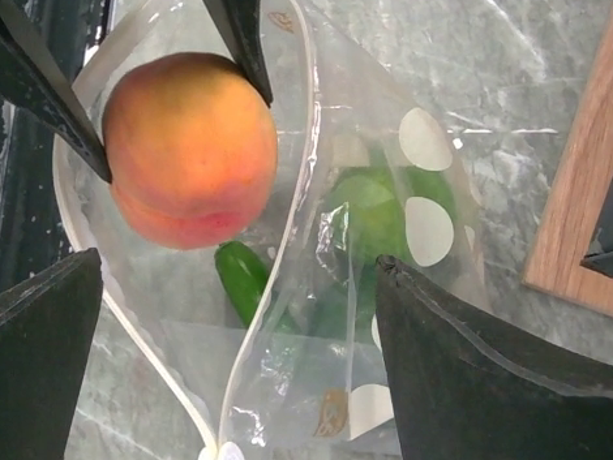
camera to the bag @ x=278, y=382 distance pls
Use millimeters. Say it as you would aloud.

one hundred ninety-one millimetres

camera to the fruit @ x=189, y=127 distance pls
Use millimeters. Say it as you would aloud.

two hundred four millimetres

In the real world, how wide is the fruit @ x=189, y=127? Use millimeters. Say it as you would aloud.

sixty-five millimetres

